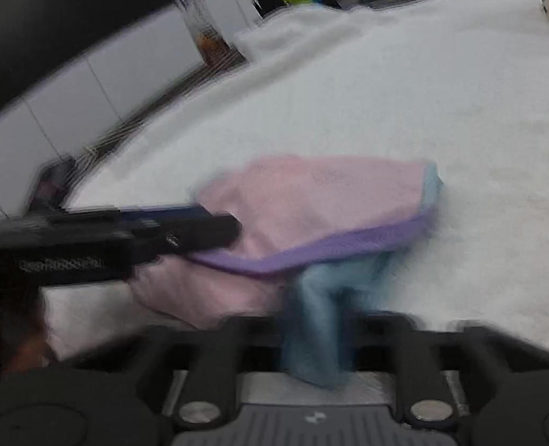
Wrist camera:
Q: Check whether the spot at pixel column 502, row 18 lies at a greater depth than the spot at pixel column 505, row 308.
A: Yes
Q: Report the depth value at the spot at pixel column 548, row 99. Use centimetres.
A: 21.8
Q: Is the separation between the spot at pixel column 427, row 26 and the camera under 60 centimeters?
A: Yes
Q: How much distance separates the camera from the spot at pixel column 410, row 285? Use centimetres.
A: 16.5
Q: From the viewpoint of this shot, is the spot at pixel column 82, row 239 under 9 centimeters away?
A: No
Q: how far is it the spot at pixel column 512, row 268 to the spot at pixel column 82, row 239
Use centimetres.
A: 17.7
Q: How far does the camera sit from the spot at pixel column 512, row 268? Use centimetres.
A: 14.6
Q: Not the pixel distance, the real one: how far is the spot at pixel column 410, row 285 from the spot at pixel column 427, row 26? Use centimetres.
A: 40.8
